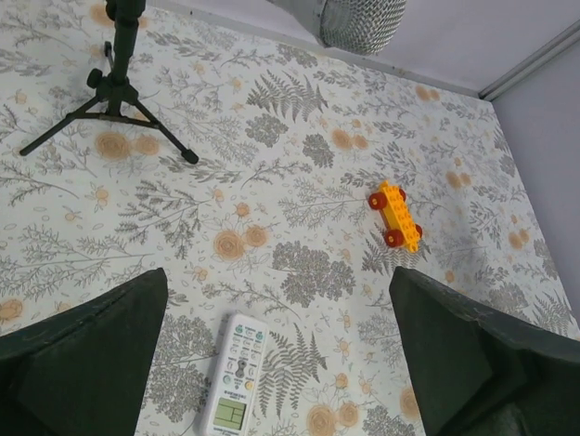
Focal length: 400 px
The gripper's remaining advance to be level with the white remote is 0.078m.
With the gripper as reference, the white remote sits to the left.
